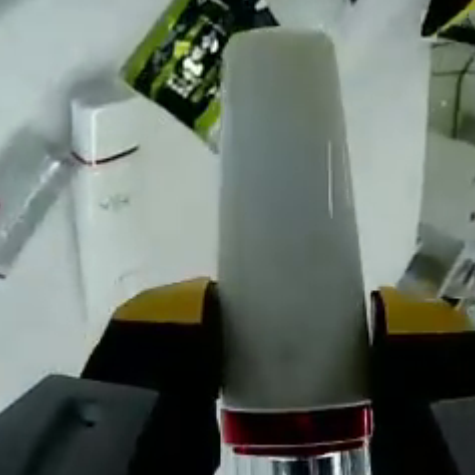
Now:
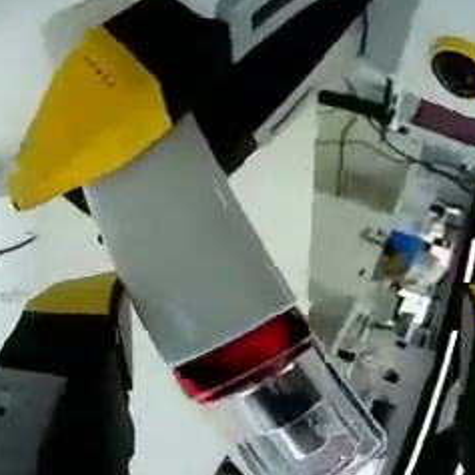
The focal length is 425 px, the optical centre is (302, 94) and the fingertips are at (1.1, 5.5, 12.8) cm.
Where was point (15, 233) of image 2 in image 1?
[119, 140]
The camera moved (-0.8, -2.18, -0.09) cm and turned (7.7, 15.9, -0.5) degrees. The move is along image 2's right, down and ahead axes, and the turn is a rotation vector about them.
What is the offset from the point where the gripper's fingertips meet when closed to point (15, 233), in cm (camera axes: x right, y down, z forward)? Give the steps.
In image 1: (119, 140)
Lens distortion: too large to triangulate
Depth by eye: about 18.8 cm
Right of the camera: about -16.0 cm
Down from the camera: about 7.8 cm
Offset = (right, down, depth) - fingertips = (-16.0, 7.8, 18.8) - (1.1, 5.5, 12.8) = (-17.1, 2.3, 6.0) cm
Between the fingers? no
